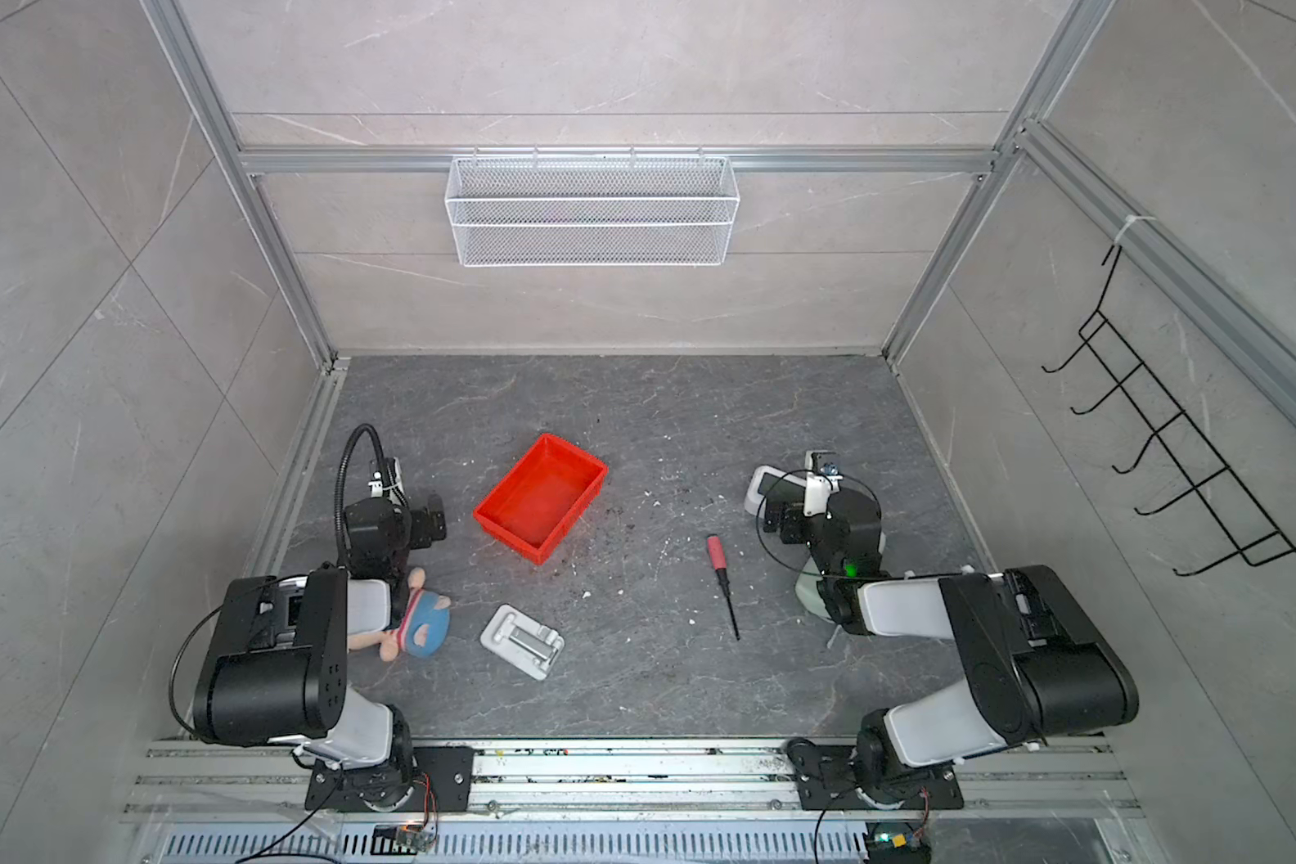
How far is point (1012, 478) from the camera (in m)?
0.97
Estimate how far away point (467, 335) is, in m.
1.26
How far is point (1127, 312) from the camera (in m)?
0.76
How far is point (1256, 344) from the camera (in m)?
0.58
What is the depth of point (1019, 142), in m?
0.90
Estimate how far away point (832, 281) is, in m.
1.14
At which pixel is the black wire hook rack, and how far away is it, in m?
(1211, 476), 0.636 m
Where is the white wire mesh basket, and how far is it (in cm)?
(498, 209), 92.1 cm
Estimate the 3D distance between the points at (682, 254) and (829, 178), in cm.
27.5
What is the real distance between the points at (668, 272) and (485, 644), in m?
0.72
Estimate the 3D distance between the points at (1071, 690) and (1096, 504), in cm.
49.6
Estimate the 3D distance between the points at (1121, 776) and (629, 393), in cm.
87.9
